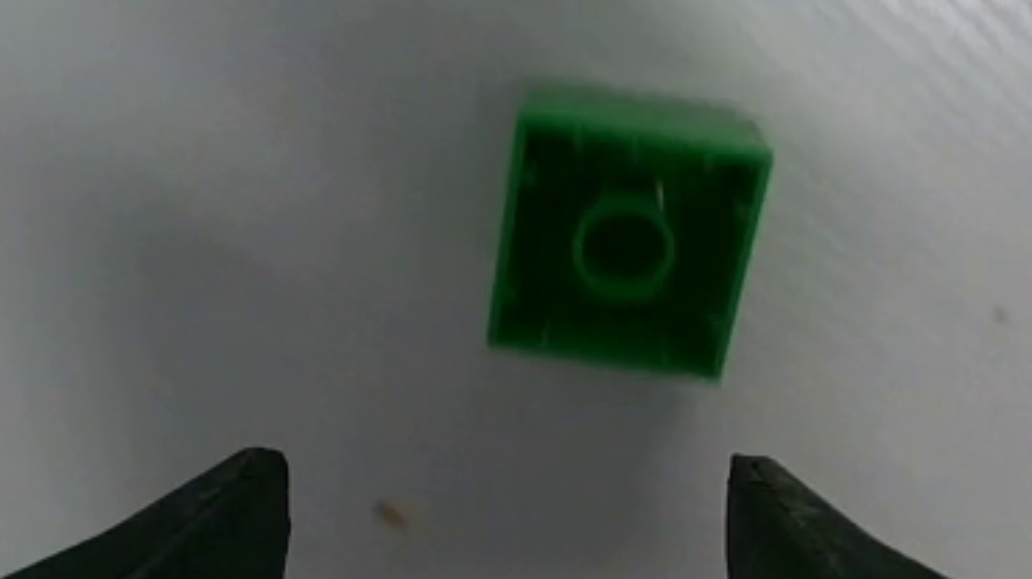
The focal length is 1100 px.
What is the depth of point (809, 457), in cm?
17.5
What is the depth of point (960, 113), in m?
0.15
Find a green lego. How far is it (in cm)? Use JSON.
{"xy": [633, 191], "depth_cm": 13.9}
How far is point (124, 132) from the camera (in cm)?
15.8
